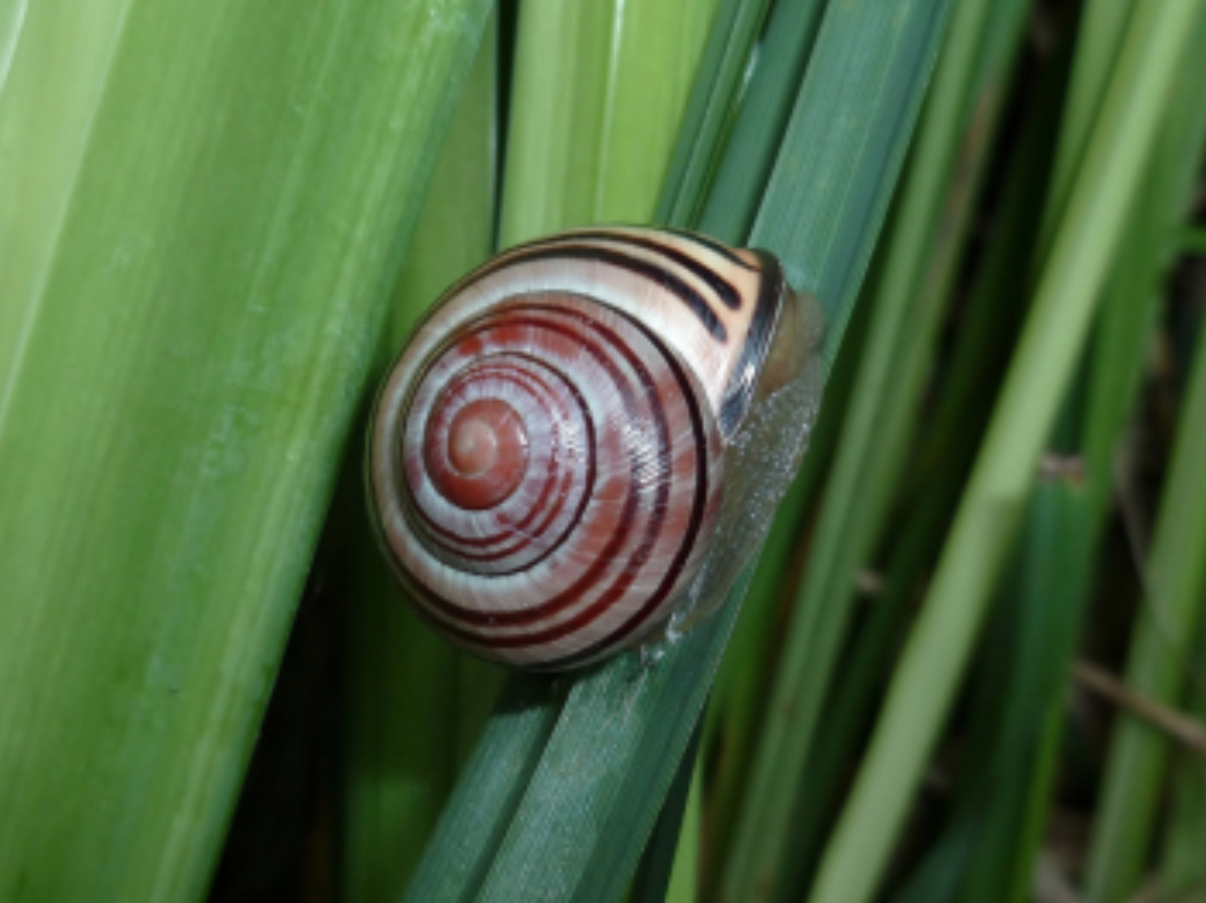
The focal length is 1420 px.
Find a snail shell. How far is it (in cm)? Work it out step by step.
Pixel: (590, 439)
Edges: (418, 601), (777, 267)
Size in the image = sqrt((777 - 418)**2 + (601 - 267)**2) = 490 px
True size ~ 2.1 cm
Distance = focal length * true size / size in the image = 1420 * 2.1 / 490 = 6.1 cm
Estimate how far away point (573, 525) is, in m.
0.063
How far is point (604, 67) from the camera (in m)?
0.059
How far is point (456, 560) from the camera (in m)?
0.059
